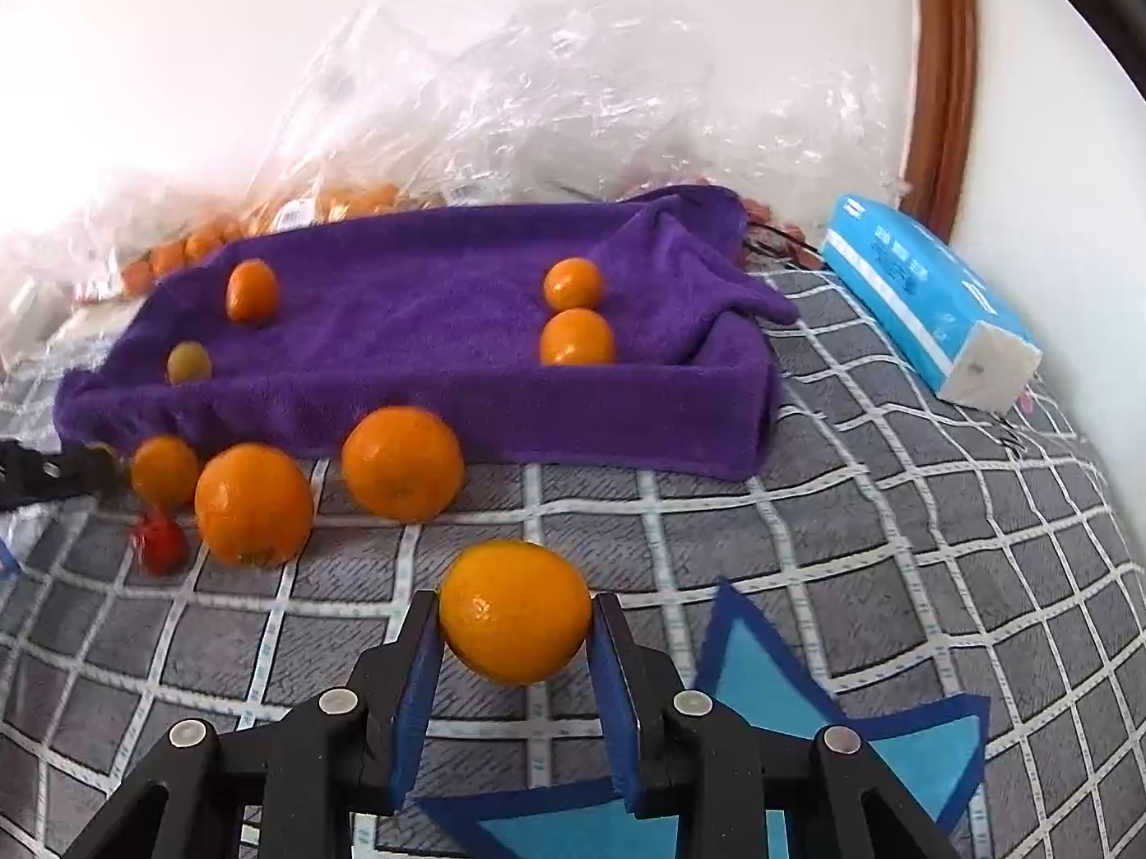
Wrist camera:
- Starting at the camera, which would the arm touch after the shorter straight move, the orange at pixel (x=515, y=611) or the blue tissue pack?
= the orange
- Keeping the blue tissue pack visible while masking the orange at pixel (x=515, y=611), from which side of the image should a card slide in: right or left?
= left
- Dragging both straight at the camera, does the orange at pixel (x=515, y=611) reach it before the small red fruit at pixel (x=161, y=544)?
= yes
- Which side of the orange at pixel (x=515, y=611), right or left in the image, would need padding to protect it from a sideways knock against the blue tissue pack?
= right
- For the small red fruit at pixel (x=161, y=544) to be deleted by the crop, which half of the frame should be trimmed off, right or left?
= left
